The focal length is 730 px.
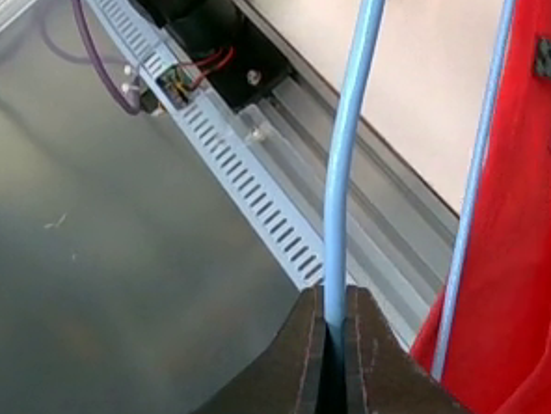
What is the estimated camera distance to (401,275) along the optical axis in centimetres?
54.0

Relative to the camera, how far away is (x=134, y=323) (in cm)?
62.9

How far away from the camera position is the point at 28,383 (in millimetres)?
652

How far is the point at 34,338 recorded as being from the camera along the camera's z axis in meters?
0.671

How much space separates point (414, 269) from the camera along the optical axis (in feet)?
1.762

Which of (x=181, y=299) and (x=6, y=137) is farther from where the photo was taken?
(x=6, y=137)

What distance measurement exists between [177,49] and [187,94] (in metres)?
0.061

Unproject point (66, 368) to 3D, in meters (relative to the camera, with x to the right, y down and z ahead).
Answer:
(-0.178, 0.139, 0.641)

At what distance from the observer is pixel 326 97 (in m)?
0.640

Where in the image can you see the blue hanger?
[369,36]

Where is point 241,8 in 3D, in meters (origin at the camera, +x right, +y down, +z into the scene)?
(-0.032, -0.194, 0.719)

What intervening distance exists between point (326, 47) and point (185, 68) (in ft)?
0.493

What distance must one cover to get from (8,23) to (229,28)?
1.151ft

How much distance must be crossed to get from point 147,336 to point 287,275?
0.132 metres

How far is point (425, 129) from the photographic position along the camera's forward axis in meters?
0.587

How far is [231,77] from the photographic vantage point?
68.4 centimetres

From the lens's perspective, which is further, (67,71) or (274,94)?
(67,71)
